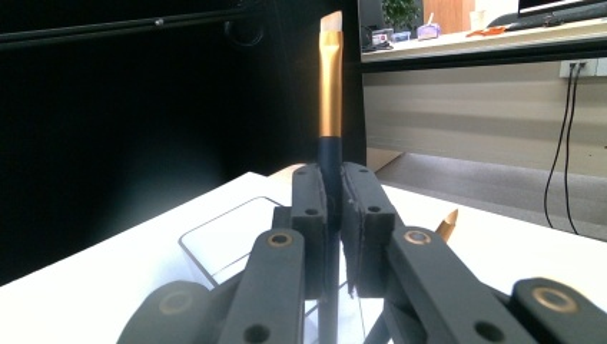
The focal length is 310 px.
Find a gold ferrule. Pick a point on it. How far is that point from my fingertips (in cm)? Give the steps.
Where the fingertips would meet: at (327, 189), depth ≈ 11.2 cm
Gold ferrule: at (331, 37), depth ≈ 8.9 cm
Ahead = object depth − fingertip depth = 8.9 − 11.2 = -2.3 cm
Right of the fingertips ≈ -0.1 cm
Down from the fingertips ≈ -4.5 cm
Distance = √(ahead² + right² + down²) = √((-2.3)² + (-0.1)² + (-4.5)²) = 5.1 cm
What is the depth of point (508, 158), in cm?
118.0
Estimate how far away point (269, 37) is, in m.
1.220
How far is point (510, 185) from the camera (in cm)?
141.7
